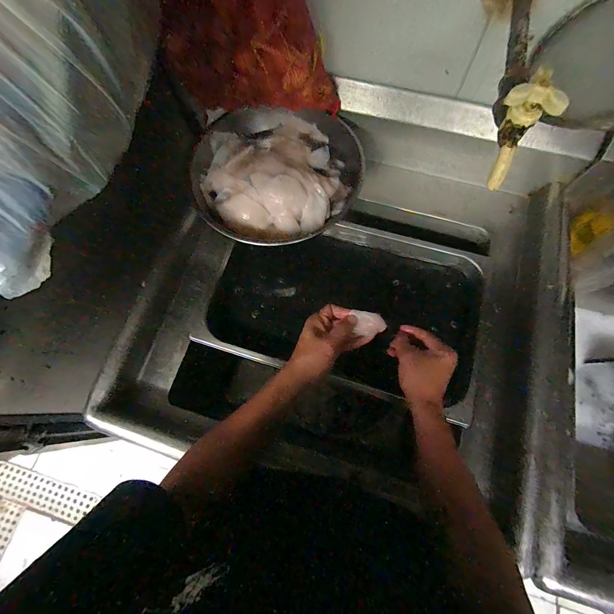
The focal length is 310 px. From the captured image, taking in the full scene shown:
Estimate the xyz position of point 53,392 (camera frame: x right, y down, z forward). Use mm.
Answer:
(-429, 144, 537)

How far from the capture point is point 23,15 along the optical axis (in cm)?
18.1

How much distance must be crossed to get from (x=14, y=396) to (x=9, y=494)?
4.148ft

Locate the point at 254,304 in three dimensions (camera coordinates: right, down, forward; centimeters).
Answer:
(-10.6, -0.6, 64.1)

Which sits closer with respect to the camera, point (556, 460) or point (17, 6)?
point (17, 6)

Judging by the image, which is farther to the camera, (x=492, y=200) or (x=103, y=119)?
(x=492, y=200)

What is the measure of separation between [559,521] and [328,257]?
576 mm

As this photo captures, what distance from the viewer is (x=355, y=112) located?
0.60 meters

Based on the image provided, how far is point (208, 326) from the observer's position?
603 millimetres

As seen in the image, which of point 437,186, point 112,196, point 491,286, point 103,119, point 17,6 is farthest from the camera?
point 437,186

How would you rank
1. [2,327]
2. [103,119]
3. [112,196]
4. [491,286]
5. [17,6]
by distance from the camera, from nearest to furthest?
[17,6], [103,119], [2,327], [112,196], [491,286]

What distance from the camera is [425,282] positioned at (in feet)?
2.12

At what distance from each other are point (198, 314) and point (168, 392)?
14.8 centimetres

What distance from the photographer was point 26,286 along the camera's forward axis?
0.825 feet

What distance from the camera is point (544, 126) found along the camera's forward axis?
53.1cm

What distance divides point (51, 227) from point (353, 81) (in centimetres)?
54.2

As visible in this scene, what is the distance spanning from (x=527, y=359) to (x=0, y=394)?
809 mm

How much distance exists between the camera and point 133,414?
52.8 centimetres

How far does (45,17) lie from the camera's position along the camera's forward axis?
0.611ft

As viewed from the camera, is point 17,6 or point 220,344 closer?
point 17,6

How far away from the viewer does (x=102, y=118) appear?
24.8cm

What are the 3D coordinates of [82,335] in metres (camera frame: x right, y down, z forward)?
(-0.397, 0.051, 0.558)

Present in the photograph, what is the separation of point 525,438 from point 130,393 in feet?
2.08
